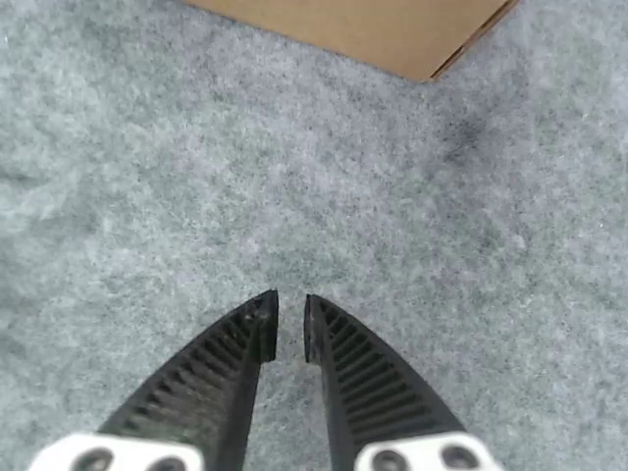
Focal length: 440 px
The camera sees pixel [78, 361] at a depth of 7 in.
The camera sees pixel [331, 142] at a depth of 8 in.
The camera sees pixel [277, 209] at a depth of 8 in.
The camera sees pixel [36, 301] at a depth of 7 in.
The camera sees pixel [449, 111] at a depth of 9 in.
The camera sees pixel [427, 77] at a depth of 8 in.
